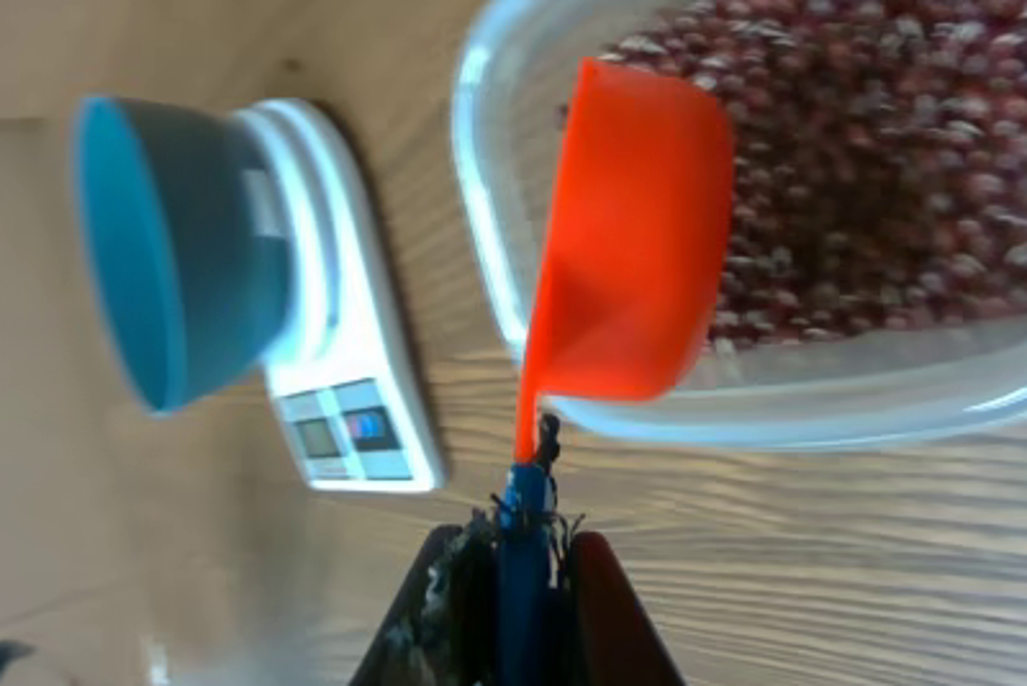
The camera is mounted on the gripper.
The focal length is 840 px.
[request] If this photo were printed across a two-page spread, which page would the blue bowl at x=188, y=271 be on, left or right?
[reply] Left
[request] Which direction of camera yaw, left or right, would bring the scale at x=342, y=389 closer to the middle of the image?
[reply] Left
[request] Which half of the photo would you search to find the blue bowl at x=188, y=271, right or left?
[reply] Left
